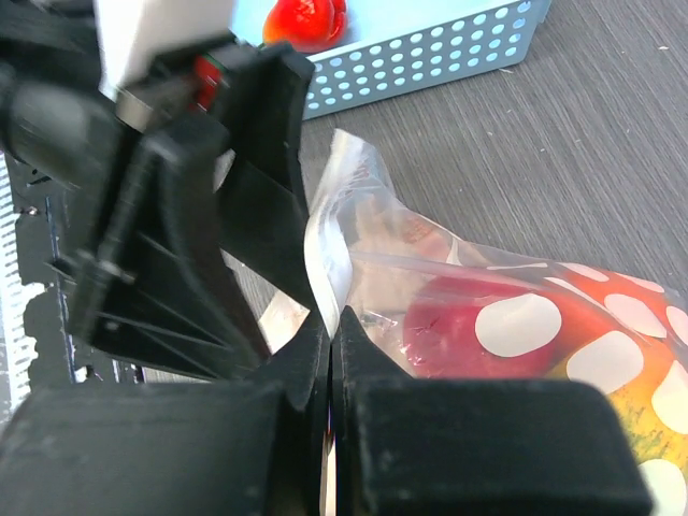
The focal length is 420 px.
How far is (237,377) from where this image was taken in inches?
6.55

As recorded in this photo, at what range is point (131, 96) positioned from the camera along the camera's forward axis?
0.358 ft

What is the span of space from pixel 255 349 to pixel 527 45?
320mm

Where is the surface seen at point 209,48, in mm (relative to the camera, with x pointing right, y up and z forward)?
(-43, 71, 138)

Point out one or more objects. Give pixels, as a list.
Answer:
- zip-top bag (360,215)

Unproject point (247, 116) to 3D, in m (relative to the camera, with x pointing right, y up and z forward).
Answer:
(-0.037, 0.060, 0.174)

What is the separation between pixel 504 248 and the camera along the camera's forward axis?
0.320m

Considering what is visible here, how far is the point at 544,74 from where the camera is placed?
34.5cm

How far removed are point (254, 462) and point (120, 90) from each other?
0.356 feet

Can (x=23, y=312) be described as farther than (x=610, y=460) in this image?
Yes

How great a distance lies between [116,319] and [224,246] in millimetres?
73

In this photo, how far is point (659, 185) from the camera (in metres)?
0.308

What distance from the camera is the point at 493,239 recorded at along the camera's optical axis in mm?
324

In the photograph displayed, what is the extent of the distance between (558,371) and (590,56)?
0.922 feet

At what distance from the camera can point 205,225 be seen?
129 mm

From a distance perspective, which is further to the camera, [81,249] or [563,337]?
[563,337]

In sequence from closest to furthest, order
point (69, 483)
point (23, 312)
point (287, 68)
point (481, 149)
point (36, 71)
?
1. point (69, 483)
2. point (36, 71)
3. point (287, 68)
4. point (481, 149)
5. point (23, 312)

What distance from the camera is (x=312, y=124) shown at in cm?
38.0
